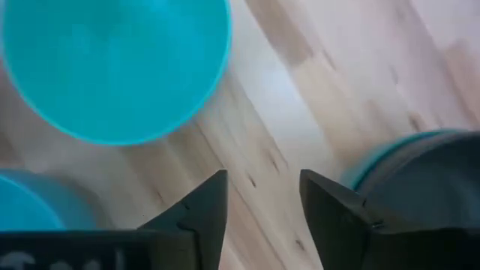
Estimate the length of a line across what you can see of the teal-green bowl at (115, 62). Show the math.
Real size: about 13.7 cm
Edges: (8, 72), (222, 72)
Size in the image = 222 - 8 = 214 px
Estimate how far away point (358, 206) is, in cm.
6.9
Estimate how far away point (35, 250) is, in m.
0.036
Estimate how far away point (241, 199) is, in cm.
23.2
